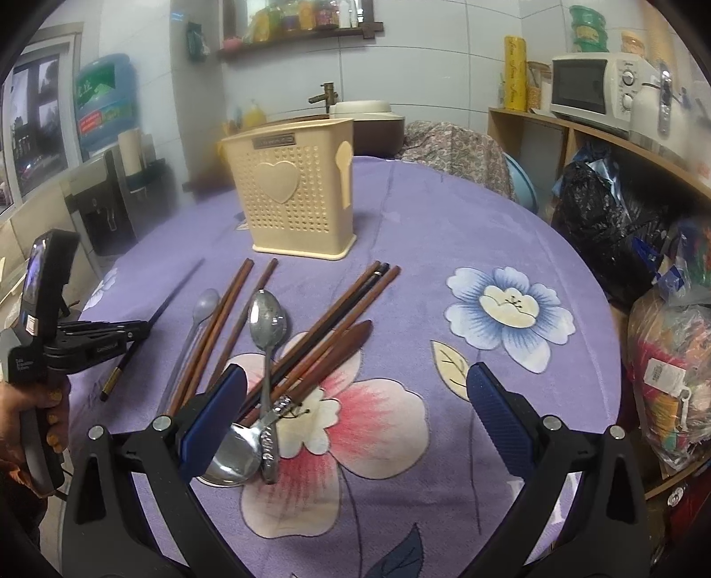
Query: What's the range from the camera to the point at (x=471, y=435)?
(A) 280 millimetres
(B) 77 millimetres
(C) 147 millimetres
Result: C
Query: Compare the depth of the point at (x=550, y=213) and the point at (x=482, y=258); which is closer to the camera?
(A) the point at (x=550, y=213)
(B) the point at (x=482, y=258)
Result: B
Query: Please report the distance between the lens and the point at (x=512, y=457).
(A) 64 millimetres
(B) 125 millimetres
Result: A
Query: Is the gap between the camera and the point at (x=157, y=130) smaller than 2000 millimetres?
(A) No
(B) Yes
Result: B
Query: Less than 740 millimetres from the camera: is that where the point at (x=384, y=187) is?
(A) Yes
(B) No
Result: A
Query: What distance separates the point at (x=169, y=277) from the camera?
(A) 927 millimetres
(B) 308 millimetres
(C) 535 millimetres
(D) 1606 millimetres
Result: B
